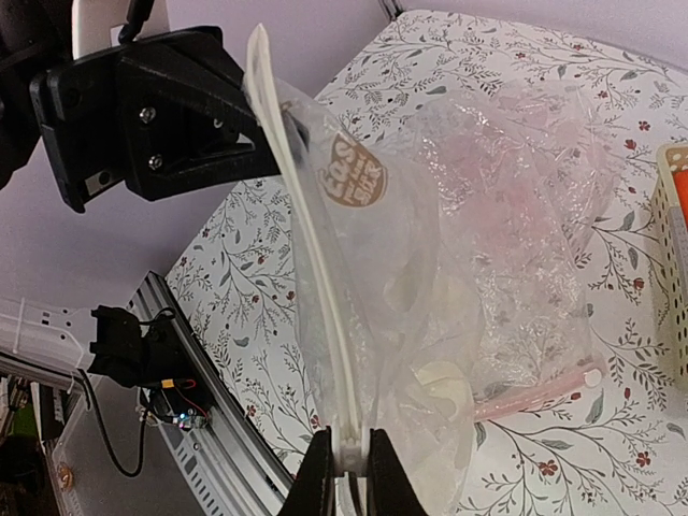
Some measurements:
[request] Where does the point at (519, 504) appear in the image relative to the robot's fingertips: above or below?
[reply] below
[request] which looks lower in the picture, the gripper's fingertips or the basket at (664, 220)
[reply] the gripper's fingertips
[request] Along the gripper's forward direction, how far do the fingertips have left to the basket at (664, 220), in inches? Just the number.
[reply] 6.8
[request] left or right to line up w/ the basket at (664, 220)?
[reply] right
